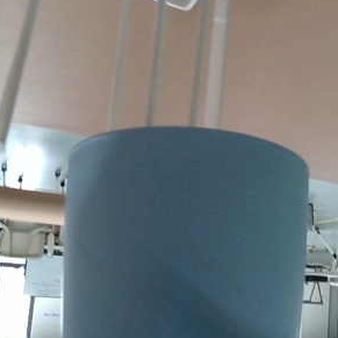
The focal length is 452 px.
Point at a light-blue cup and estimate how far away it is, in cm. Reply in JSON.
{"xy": [182, 309], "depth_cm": 10.4}
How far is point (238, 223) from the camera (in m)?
0.106
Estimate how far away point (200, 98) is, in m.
0.470
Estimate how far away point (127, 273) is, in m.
0.105
